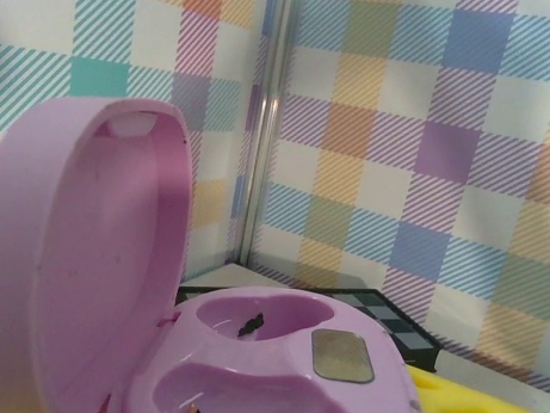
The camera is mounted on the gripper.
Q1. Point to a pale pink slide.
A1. I don't see the pale pink slide anywhere in the frame.

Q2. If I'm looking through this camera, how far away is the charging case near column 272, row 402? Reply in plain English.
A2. Depth: 6 cm.

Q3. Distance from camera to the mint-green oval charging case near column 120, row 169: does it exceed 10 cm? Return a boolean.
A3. I don't see the mint-green oval charging case anywhere in the frame.

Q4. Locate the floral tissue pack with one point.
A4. I can't see the floral tissue pack here.

